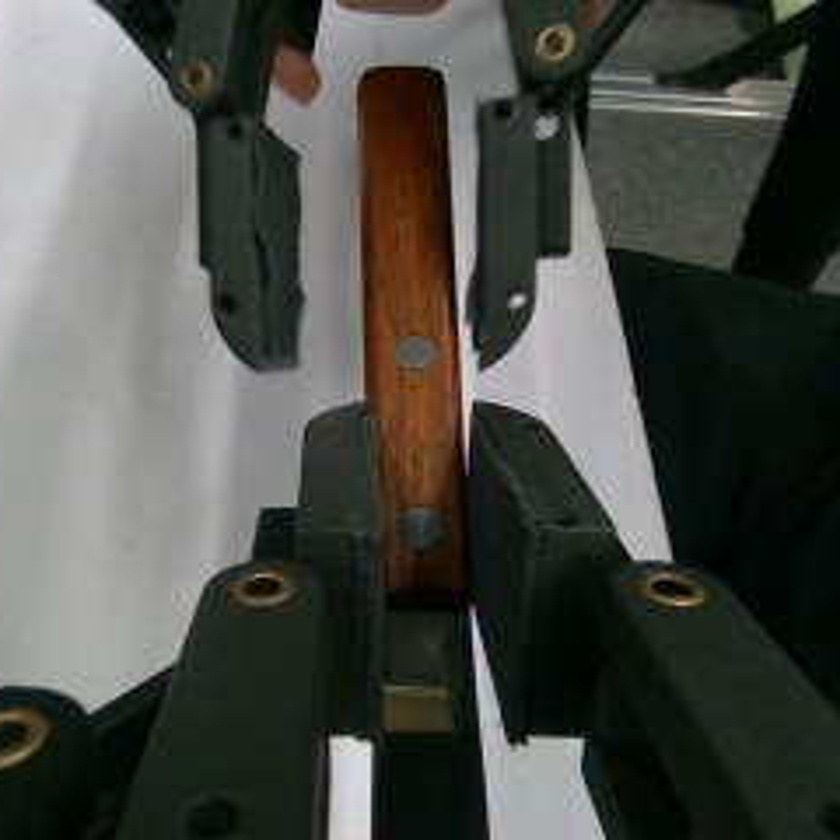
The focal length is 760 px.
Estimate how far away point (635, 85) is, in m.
1.054
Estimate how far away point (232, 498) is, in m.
0.186
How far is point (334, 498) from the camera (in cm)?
7.6
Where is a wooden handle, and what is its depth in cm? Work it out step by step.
Location: (411, 362)
Edges: (367, 339), (458, 335)
Span in pixels = √((458 − 367)² + (339 − 335)²) = 91 px
Physical span ≈ 1.2 cm
Depth = focal length × physical span / span in pixels = 760 × 1.2 / 91 = 10.0 cm
